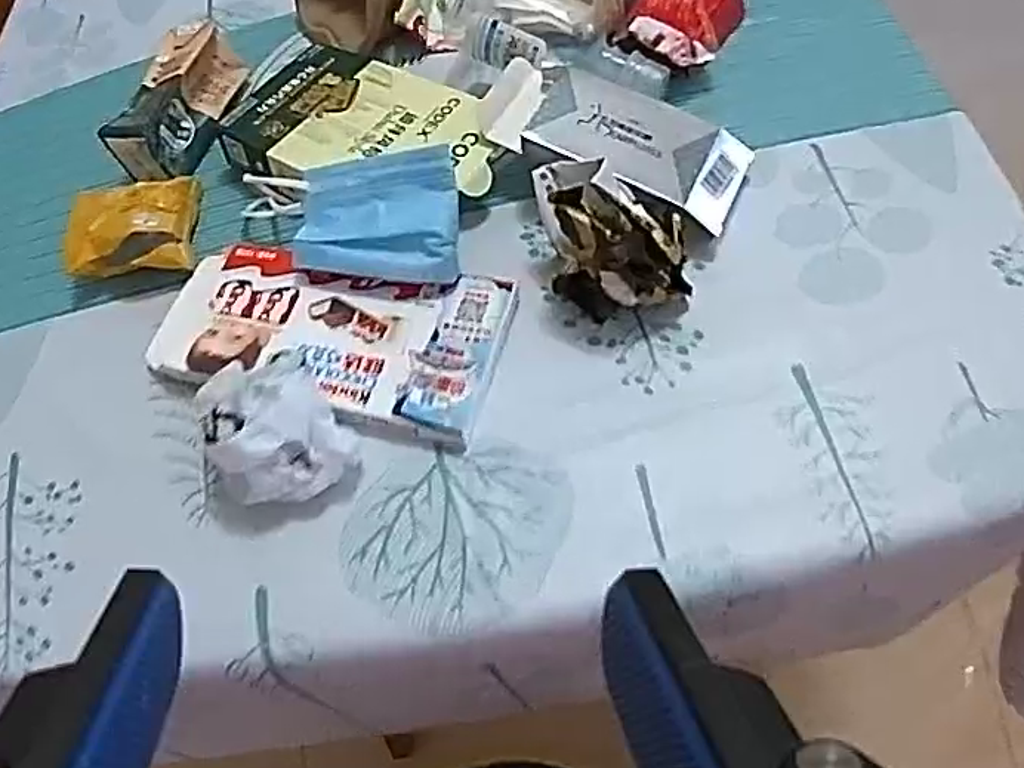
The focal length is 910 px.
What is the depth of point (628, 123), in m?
0.424
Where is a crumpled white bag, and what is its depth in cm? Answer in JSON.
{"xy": [274, 441], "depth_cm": 37.1}
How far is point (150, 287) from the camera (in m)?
0.499
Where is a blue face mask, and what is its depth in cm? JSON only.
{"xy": [381, 216], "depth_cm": 42.5}
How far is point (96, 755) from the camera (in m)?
0.090
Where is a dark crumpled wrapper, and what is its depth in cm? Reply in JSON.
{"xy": [619, 249], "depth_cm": 37.0}
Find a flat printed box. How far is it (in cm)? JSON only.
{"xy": [335, 342], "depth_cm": 42.7}
